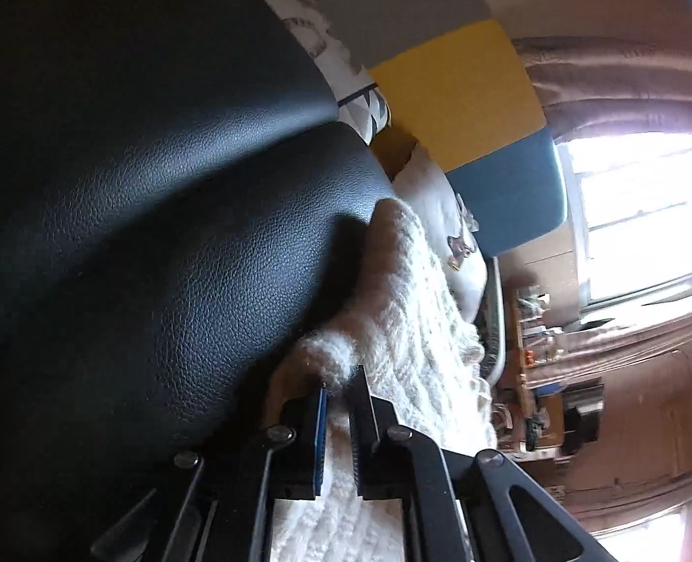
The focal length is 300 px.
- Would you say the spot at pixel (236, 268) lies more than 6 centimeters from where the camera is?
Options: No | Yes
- Yes
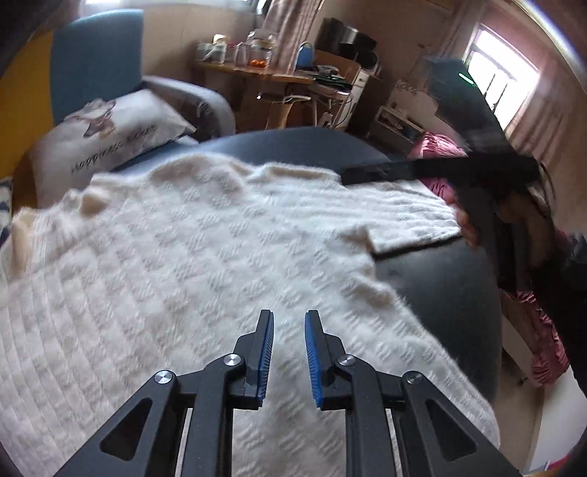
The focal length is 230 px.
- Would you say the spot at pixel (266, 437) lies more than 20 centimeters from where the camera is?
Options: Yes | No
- No
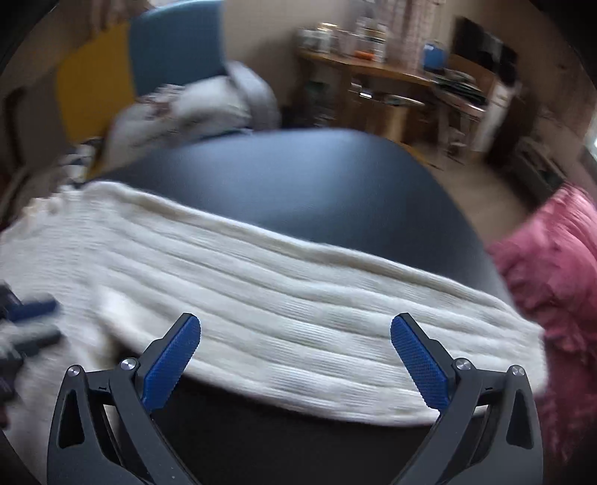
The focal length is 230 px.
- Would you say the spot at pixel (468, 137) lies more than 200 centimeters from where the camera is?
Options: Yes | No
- No
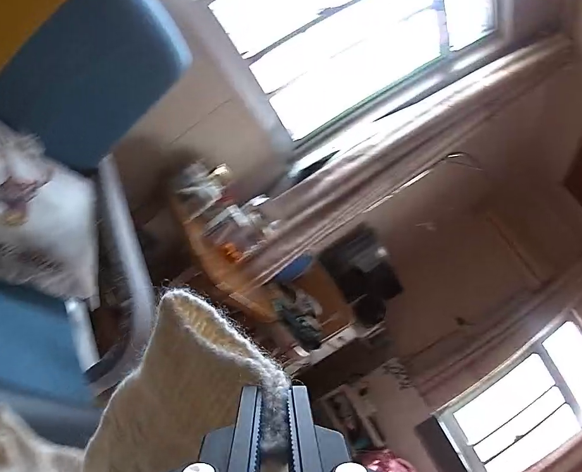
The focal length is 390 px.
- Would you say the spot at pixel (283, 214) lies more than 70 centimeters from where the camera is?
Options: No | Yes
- Yes
